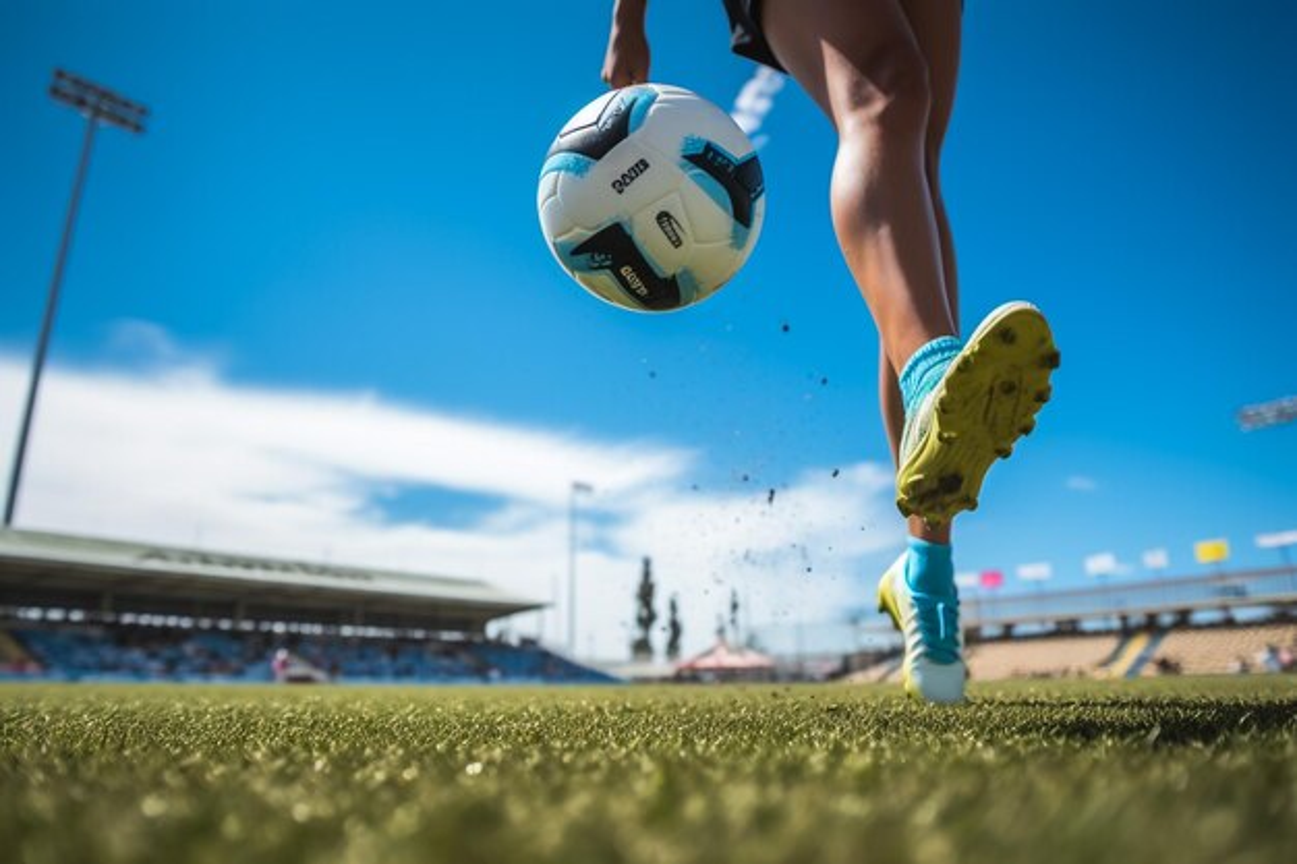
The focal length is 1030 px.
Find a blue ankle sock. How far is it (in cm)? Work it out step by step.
Position in the image: (927, 369)
Edges: (906, 415), (952, 336)
Apparent size = √((952 − 906)² + (415 − 336)²) = 91 px
Actual size ≈ 7.9 cm
Distance = focal length × actual size / apparent size = 1030 × 7.9 / 91 = 89.4 cm
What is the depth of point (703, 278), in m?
1.041
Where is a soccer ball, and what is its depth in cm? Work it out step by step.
Position in the image: (651, 197)
Edges: (601, 96), (701, 299)
Apparent size = √((701 − 601)² + (299 − 96)²) = 226 px
Actual size ≈ 22.7 cm
Distance = focal length × actual size / apparent size = 1030 × 22.7 / 226 = 103.5 cm
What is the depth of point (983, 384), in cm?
87.3
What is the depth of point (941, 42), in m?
1.022
